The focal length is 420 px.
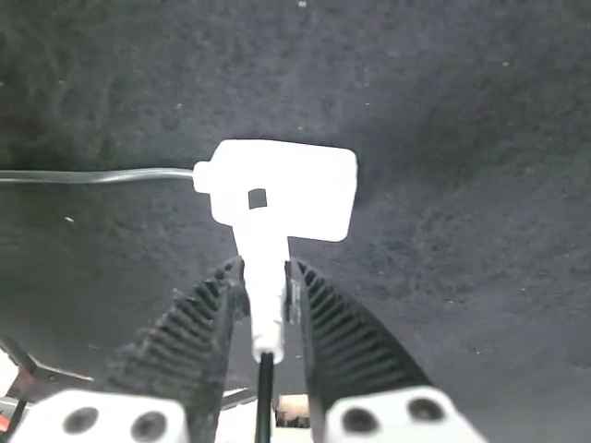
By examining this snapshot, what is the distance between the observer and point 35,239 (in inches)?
7.47

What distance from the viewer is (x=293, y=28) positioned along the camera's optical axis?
0.128m

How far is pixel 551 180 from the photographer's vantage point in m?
0.155

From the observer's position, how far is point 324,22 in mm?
126

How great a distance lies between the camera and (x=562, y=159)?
0.150m

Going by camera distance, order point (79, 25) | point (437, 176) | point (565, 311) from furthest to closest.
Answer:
point (565, 311)
point (437, 176)
point (79, 25)

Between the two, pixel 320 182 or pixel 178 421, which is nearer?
pixel 178 421

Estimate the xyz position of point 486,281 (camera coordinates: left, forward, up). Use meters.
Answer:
(-0.088, 0.189, -0.030)

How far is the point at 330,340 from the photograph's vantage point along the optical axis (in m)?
0.096

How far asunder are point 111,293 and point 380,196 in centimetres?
14.0

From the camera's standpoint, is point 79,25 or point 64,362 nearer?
point 79,25

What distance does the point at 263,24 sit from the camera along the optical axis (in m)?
0.127

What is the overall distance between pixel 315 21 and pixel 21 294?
19.7 cm

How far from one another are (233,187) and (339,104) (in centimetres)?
4.6

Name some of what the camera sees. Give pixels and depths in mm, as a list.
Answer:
- plug (264,282): 128 mm

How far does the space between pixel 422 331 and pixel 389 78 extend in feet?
0.441

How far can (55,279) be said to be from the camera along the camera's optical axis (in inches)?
8.11

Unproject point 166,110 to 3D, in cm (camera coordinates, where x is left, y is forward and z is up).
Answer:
(4.3, 14.7, 3.7)
